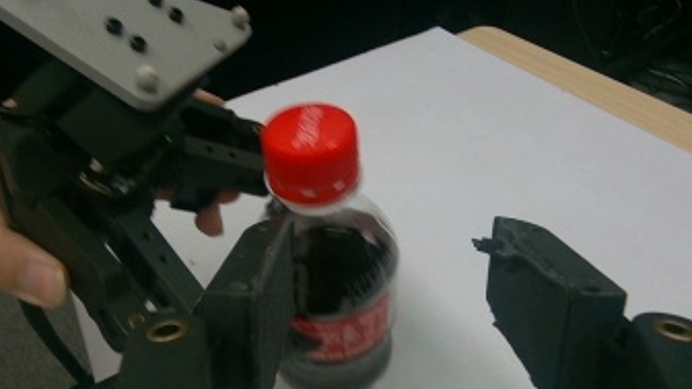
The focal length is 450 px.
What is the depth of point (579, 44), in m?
1.404
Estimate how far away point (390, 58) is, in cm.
53.6
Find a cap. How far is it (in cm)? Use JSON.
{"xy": [307, 134], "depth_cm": 13.8}
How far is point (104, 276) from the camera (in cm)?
13.8
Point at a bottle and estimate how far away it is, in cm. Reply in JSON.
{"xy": [338, 352], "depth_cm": 17.5}
